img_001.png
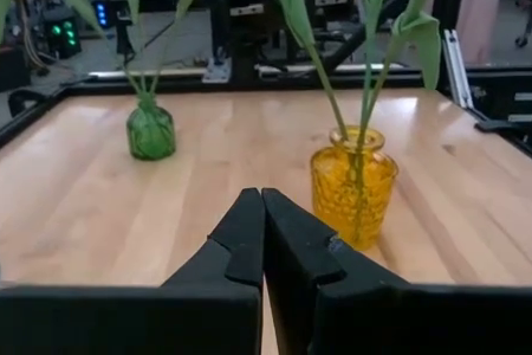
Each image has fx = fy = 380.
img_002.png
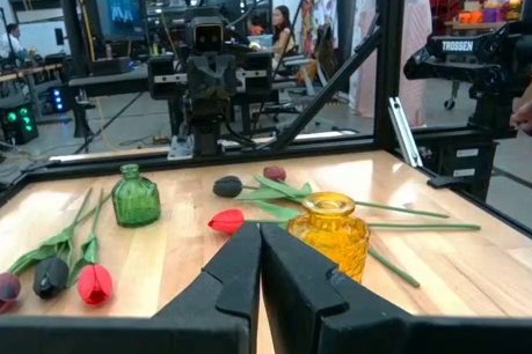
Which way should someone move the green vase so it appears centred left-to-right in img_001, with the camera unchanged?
right
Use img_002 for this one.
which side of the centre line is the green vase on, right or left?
left
